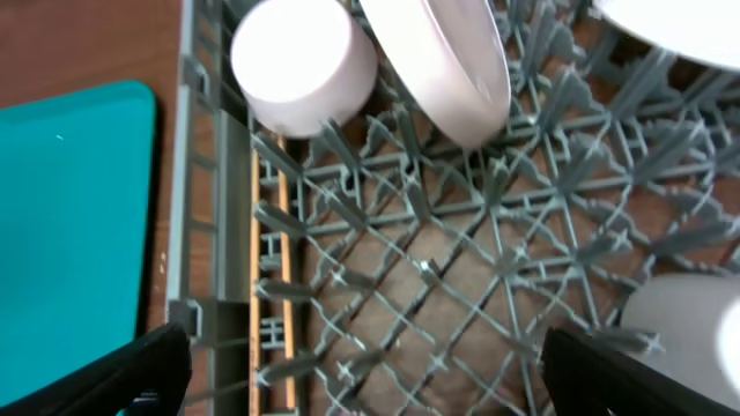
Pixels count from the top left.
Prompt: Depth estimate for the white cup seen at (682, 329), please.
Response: Estimated at 18.1 cm.

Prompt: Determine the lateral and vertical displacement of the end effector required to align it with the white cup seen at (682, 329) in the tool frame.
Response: You'd move 15.4 cm to the right and 5.9 cm down.

